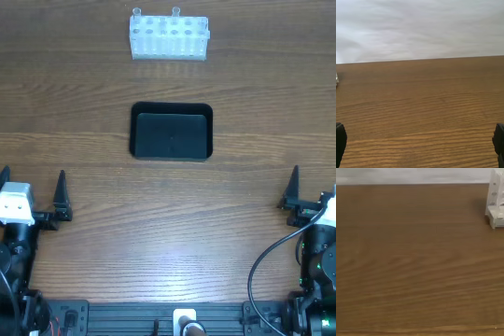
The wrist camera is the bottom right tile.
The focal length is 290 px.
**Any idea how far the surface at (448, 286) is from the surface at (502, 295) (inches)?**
approximately 2.6 in

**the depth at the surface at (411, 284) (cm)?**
approximately 37.3 cm

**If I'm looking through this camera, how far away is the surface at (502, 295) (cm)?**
approximately 36.1 cm

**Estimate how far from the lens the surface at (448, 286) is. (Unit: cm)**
approximately 37.1 cm

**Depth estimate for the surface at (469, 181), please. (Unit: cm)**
approximately 64.0 cm

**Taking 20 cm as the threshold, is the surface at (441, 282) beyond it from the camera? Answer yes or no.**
yes

